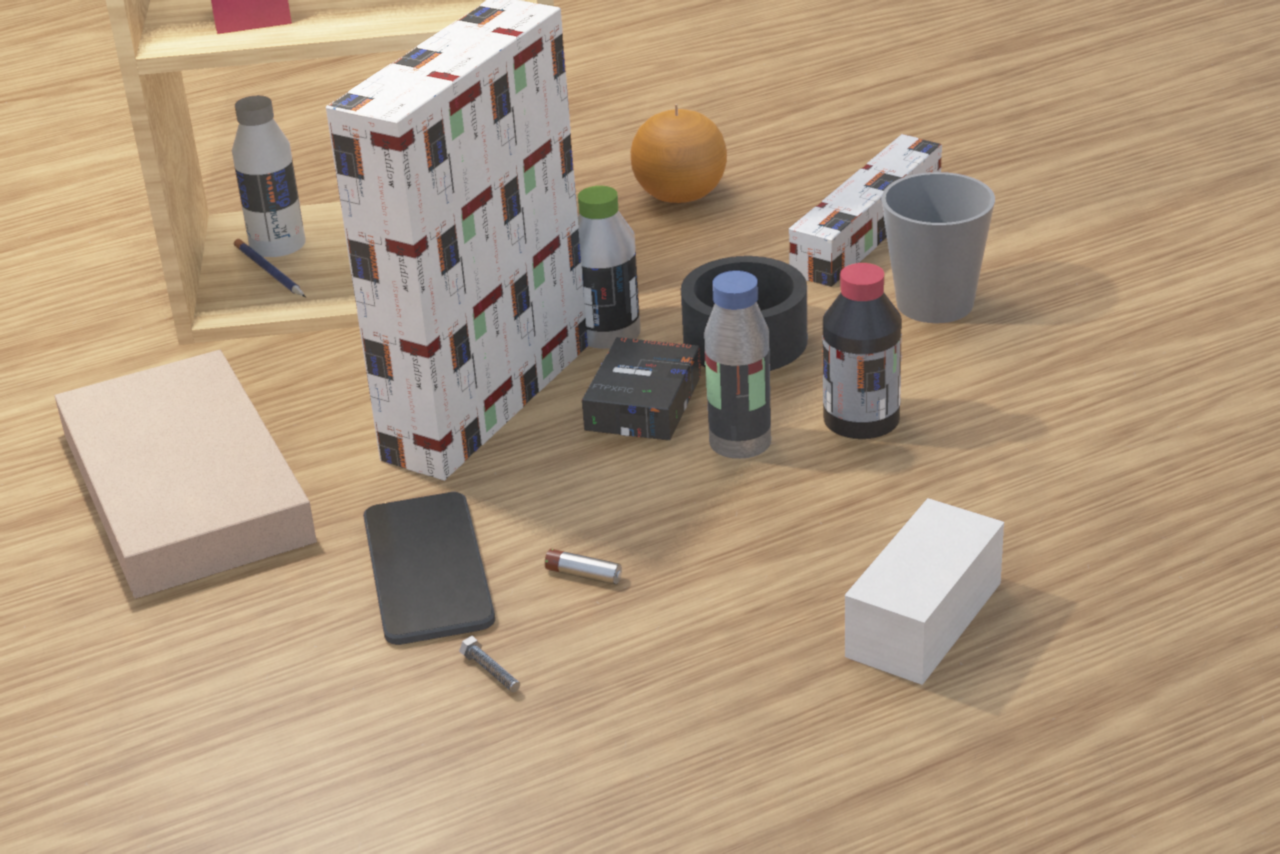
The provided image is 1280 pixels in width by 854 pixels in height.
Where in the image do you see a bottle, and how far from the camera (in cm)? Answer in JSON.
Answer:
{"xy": [862, 357], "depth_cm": 142.0}

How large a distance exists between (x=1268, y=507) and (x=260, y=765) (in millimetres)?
678

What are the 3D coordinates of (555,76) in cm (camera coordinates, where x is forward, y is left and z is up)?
(144.3, 5.9, 24.7)

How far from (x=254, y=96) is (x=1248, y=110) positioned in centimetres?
88.6

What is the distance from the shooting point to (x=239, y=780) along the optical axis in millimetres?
1203

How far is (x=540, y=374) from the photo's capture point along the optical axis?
1.53 metres

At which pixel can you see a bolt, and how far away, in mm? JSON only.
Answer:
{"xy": [488, 663], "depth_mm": 1264}

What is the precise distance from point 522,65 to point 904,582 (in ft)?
1.47

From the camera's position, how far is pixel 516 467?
1.45 metres

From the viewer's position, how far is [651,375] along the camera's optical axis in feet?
4.89

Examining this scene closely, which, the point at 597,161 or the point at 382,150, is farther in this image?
the point at 597,161

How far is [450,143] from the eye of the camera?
1.35 meters

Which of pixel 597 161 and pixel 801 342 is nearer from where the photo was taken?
pixel 801 342

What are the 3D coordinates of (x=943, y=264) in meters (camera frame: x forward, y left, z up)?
(1.546, -0.229, 0.123)

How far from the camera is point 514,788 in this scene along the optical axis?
1.19 m

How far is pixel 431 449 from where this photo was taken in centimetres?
143.4

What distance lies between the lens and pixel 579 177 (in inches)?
71.69

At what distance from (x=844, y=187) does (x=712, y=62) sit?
37.7 centimetres

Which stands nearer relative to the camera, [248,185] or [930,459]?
[930,459]
